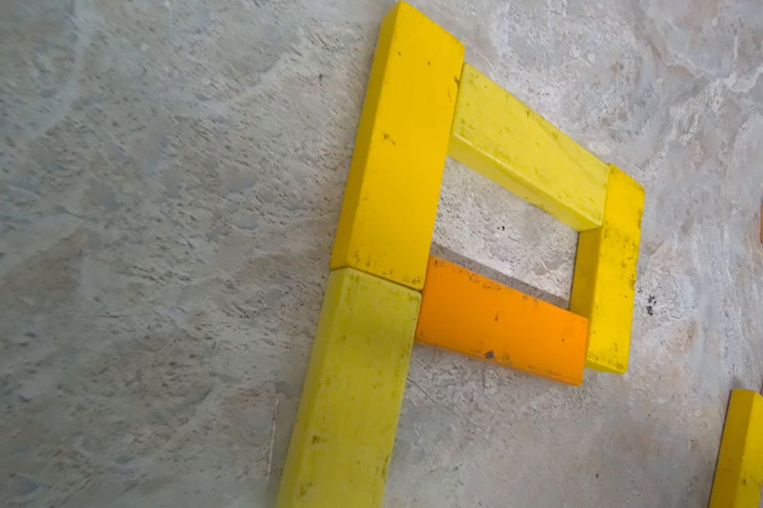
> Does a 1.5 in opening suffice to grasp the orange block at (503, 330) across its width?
Yes
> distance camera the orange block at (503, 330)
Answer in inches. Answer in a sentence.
It's 6.8 in away.
